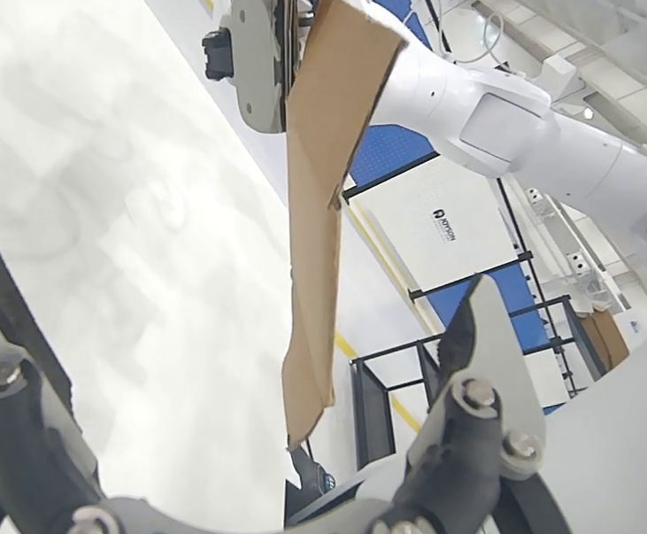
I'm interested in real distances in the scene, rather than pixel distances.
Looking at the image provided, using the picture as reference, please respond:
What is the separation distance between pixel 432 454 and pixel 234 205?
0.541m

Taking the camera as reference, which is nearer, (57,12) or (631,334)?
(57,12)

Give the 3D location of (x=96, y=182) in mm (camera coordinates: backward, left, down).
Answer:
(-344, 198, -74)

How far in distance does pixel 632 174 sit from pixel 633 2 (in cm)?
579.1

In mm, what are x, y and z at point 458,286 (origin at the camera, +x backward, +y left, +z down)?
(-3866, -1142, 166)

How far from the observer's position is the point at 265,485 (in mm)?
431

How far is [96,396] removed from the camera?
0.905ft

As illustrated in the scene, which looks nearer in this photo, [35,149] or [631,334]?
[35,149]

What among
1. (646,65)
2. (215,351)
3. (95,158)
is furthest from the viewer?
(646,65)

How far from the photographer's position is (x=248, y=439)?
0.429 m

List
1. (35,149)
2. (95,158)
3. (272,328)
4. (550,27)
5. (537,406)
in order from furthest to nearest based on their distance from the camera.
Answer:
(550,27) → (272,328) → (95,158) → (35,149) → (537,406)

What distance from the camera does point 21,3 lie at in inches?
12.82

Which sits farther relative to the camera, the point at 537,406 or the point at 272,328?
the point at 272,328

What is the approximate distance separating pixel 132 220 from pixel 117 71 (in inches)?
7.44

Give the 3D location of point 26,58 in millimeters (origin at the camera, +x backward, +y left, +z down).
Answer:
(-314, 249, -178)

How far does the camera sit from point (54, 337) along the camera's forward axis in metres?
0.259

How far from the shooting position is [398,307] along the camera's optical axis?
12.218 feet

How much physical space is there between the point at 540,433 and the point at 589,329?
2.118 m

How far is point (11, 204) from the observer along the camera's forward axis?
0.260 m

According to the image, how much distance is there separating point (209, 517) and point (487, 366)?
0.331 m

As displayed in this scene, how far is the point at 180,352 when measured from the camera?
1.233ft

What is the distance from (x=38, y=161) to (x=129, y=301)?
0.132 metres

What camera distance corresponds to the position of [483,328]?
0.106 meters
